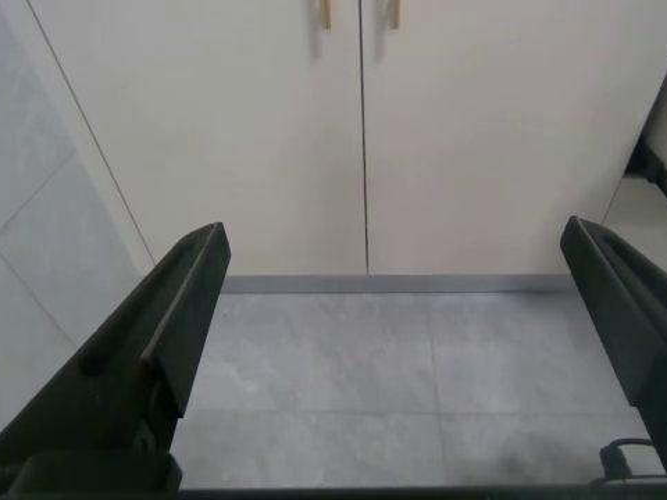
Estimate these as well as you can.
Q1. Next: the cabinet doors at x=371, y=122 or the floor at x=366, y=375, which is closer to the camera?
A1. The cabinet doors.

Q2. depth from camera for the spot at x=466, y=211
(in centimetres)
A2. 76.0 centimetres.

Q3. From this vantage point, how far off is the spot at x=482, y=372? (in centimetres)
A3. 82.5 centimetres.

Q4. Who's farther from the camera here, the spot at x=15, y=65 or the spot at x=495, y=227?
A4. The spot at x=495, y=227.

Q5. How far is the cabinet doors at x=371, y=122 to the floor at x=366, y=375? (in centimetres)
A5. 47.2 centimetres.

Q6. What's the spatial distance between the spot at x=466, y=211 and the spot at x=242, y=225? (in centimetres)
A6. 39.2 centimetres.

